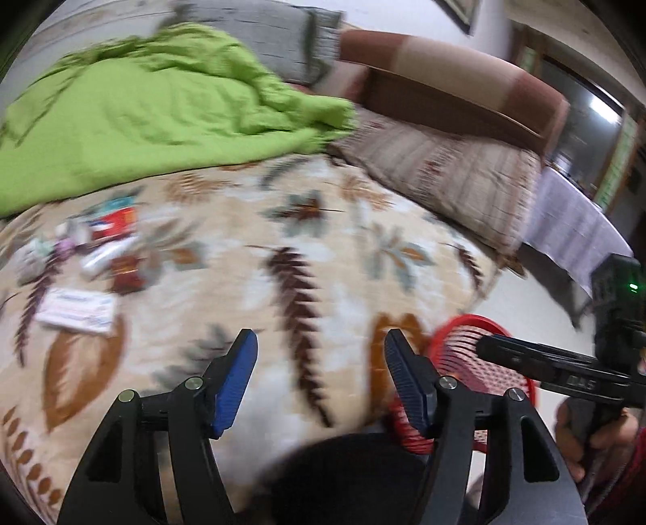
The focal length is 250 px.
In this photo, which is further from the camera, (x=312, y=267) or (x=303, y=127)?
(x=303, y=127)

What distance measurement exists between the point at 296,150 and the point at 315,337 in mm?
565

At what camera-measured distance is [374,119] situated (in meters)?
0.73

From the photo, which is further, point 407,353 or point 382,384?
point 382,384

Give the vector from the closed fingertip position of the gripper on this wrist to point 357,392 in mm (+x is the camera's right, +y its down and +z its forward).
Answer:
(36, 89, 96)

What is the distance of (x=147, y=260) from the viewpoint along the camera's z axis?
0.27 metres

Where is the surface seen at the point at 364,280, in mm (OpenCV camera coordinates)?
(57, 15, 329)

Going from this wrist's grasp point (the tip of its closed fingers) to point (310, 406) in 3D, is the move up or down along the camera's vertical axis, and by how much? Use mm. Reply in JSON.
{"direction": "down", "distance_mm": 92}

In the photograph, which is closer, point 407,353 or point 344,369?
point 407,353

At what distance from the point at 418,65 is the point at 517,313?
4.261 ft

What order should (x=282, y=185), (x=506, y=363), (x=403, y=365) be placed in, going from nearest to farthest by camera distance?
(x=403, y=365)
(x=506, y=363)
(x=282, y=185)

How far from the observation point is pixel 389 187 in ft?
1.97

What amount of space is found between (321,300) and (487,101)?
0.73 m

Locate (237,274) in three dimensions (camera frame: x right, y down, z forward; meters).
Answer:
(-0.103, 0.007, 0.290)

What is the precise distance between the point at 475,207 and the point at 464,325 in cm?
31.1

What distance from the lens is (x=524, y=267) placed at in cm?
142.8

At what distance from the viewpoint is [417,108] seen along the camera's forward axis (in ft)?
2.27

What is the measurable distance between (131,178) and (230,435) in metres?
0.52

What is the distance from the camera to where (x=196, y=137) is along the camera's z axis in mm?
484

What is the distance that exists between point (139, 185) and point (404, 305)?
1.769ft

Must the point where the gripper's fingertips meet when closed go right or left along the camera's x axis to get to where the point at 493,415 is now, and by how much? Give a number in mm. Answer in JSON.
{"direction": "right", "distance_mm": 59}

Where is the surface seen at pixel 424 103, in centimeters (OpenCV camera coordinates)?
(35.2, -56.7, 66.3)

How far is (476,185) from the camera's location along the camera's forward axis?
489 mm

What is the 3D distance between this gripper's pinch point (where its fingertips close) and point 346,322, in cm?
14.8

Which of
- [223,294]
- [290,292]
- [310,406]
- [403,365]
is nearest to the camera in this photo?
[403,365]

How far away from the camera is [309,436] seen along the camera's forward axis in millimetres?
185

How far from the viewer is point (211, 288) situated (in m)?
0.27
